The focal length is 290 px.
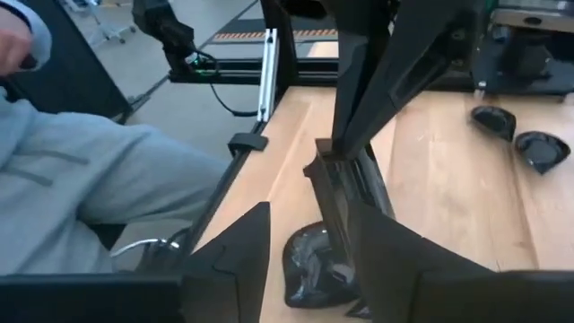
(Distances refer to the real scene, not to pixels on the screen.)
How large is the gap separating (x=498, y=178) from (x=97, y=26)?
418.2cm

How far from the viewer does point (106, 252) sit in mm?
503

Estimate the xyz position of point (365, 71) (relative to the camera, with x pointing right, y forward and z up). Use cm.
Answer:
(3.8, 13.7, 4.3)

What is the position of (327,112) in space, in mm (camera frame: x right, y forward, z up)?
(69, 466, 81)

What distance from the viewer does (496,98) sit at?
1.374 ft

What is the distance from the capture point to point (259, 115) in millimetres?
480

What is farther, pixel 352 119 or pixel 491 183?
pixel 491 183

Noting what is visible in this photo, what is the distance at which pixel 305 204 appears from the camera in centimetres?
34.7

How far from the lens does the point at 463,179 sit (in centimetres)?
33.3

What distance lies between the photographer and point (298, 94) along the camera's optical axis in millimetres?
518

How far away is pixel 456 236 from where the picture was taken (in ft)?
0.943

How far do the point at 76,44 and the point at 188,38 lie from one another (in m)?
1.657

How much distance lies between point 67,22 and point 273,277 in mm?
2107

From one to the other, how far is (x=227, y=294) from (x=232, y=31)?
3.102 m

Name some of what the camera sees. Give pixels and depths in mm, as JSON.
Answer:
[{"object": "rounded black plate", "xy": [308, 260], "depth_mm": 268}]

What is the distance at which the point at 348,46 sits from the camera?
0.451ft

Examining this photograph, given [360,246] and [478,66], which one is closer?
[360,246]

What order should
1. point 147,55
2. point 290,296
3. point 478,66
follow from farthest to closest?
point 147,55 > point 478,66 > point 290,296
